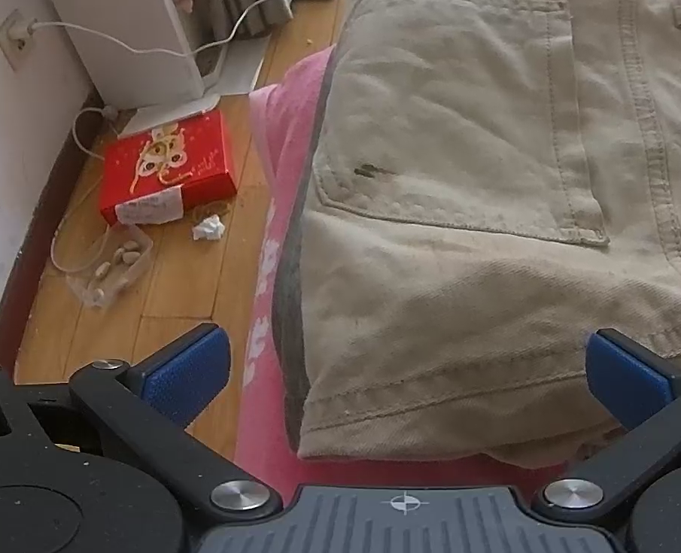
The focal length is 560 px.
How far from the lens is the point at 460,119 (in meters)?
0.208

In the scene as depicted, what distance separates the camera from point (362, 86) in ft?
0.686

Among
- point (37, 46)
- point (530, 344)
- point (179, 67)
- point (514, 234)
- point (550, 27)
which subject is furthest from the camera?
point (179, 67)

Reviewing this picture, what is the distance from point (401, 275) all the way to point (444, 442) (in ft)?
0.163

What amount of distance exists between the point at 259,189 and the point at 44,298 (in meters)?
0.447

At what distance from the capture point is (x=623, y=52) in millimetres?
216

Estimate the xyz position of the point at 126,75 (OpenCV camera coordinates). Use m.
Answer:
(-0.449, -0.394, 1.050)

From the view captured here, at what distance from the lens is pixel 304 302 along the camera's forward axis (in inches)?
7.20

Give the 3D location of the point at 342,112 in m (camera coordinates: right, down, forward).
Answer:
(0.000, -0.061, 0.207)

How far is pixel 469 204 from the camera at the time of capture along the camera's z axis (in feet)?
0.631

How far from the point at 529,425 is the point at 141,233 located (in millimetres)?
897

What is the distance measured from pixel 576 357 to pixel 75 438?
0.126m

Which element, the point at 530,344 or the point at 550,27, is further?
the point at 550,27

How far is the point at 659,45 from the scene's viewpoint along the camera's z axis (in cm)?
21.5

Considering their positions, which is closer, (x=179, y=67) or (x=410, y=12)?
(x=410, y=12)

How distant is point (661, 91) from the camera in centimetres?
20.4

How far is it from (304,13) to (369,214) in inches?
46.58

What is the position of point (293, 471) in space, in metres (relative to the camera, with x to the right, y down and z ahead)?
(-0.023, 0.091, 0.253)

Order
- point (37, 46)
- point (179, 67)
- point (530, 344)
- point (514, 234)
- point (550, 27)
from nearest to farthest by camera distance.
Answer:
point (530, 344)
point (514, 234)
point (550, 27)
point (37, 46)
point (179, 67)

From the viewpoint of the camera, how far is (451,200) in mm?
191

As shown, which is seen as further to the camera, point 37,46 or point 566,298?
point 37,46

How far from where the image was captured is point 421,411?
0.153 m

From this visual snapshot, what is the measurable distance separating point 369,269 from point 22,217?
0.955 meters
